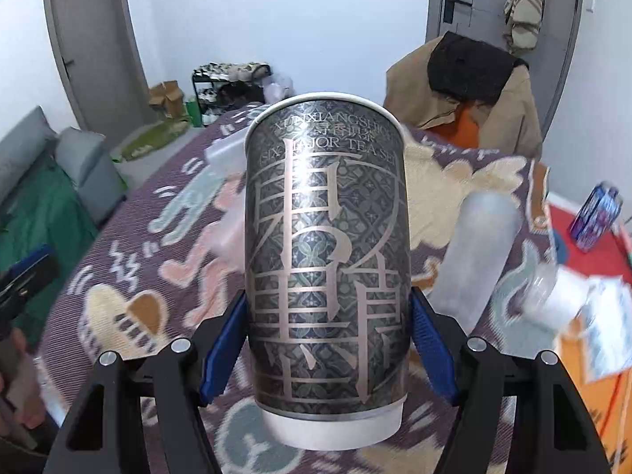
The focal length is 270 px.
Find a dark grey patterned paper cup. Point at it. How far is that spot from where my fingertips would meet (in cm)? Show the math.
Where the fingertips would meet: at (329, 294), depth ≈ 12.9 cm
Dark grey patterned paper cup: at (328, 253), depth ≈ 9.0 cm
Ahead = object depth - fingertip depth = 9.0 - 12.9 = -3.9 cm
Right of the fingertips ≈ -0.1 cm
Down from the fingertips ≈ -2.5 cm
Straight-line distance = √(ahead² + right² + down²) = √((-3.9)² + (-0.1)² + (-2.5)²) = 4.6 cm
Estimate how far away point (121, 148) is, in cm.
200.4
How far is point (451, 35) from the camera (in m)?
0.717
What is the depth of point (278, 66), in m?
1.696
